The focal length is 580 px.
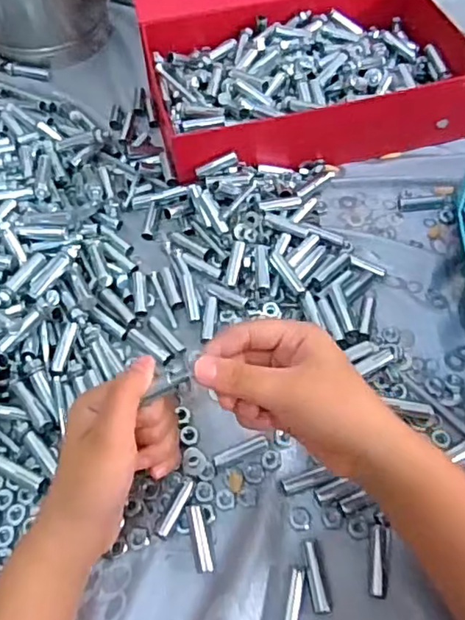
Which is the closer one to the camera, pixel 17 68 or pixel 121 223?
pixel 121 223

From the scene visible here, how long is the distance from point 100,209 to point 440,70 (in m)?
0.369

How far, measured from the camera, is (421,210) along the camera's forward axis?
0.525 m

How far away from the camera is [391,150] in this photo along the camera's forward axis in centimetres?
55.6

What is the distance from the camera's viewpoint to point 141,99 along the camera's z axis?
609 millimetres

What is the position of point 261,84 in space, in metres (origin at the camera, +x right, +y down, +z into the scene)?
(0.027, -0.215, 0.524)

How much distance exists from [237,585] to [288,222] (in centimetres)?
27.3

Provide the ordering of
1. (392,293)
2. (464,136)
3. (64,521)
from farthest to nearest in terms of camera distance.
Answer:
(464,136)
(392,293)
(64,521)

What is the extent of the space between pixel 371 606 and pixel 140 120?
46.6 centimetres

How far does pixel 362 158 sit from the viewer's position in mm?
558

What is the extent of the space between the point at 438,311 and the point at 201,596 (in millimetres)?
272

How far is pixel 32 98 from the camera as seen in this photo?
59.9 centimetres

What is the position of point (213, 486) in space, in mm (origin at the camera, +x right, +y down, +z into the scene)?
(-14, 116, 402)

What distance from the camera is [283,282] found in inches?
18.52

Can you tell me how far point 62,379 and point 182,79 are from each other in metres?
0.308

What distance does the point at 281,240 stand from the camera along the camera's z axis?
48.5 centimetres

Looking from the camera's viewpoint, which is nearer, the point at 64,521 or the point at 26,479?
the point at 64,521

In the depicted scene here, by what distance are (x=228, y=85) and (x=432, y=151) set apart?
212mm

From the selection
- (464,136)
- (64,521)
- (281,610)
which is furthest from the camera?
(464,136)

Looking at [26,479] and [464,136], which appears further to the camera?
[464,136]

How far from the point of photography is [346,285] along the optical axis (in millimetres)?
477

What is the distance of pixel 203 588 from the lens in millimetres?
374

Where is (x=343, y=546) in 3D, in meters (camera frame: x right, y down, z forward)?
(0.070, 0.147, 0.384)
